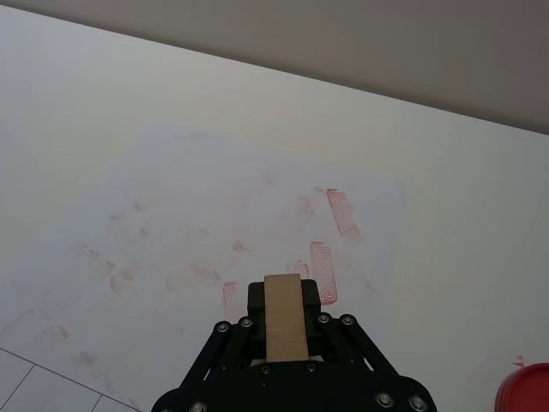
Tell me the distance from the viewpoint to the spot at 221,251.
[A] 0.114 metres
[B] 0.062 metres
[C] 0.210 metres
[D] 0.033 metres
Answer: C
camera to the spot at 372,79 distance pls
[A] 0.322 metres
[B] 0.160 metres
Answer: A
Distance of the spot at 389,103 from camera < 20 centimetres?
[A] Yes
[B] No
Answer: B
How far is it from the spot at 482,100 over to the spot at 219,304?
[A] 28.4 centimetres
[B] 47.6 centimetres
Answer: A
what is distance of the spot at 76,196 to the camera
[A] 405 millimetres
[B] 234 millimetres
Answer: B
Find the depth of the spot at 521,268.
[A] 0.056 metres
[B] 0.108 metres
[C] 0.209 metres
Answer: C
